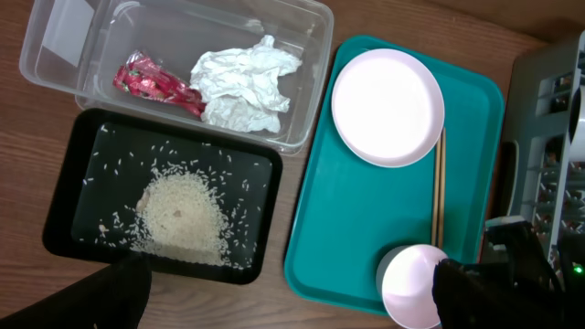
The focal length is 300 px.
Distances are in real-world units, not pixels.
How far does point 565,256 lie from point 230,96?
405 millimetres

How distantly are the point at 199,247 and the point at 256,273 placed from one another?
0.089m

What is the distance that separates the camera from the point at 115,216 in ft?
1.323

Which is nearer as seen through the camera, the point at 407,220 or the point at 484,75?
the point at 407,220

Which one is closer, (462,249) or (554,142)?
(554,142)

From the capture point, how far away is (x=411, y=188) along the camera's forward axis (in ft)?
1.573

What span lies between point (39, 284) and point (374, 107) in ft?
1.749

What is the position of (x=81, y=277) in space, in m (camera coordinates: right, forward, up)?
(-0.284, 0.394, -0.150)

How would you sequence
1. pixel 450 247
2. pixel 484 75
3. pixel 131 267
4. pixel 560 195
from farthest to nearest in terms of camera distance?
1. pixel 484 75
2. pixel 450 247
3. pixel 560 195
4. pixel 131 267

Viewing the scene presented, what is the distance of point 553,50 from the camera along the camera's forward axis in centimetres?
46.5

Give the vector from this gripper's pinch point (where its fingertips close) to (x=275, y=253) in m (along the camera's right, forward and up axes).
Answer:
(-0.025, 0.345, -0.097)

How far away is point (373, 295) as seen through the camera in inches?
18.07

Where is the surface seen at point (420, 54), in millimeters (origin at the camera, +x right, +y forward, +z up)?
(208, 484, 183)

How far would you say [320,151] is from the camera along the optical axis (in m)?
0.458

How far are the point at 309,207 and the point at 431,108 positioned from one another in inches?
10.26

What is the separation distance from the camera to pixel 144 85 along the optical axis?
400 mm

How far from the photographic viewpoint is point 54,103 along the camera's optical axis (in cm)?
40.1

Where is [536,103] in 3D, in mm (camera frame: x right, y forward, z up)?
(390, 472, 99)

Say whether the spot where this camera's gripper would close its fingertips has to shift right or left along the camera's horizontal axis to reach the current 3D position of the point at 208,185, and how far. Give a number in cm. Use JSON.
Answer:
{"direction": "left", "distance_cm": 12.0}

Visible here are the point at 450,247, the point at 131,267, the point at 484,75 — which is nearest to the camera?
the point at 131,267

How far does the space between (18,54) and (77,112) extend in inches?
4.24

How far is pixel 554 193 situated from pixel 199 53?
54.4 centimetres

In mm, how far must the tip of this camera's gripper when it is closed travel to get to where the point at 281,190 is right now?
352

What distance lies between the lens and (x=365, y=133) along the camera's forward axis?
469mm

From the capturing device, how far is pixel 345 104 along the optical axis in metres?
0.464

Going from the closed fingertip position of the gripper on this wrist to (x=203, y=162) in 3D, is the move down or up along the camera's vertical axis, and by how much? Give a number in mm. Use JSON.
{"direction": "up", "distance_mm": 39}

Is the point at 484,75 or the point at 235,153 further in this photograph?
the point at 484,75
